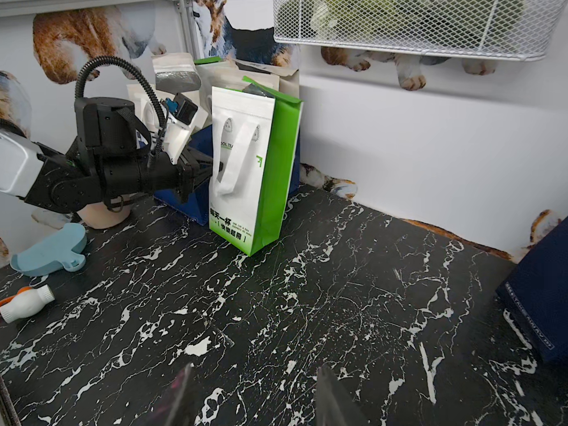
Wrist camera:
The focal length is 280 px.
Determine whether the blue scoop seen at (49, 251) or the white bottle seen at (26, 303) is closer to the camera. The white bottle, by the look of it.
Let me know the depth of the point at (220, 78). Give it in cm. Roughly 63.2 cm from the viewpoint.
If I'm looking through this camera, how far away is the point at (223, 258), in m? It's 0.553 m away.
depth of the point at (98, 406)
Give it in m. 0.345 m, roughly.
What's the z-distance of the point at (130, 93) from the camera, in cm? 58.6 cm.
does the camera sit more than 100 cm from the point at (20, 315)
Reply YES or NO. NO
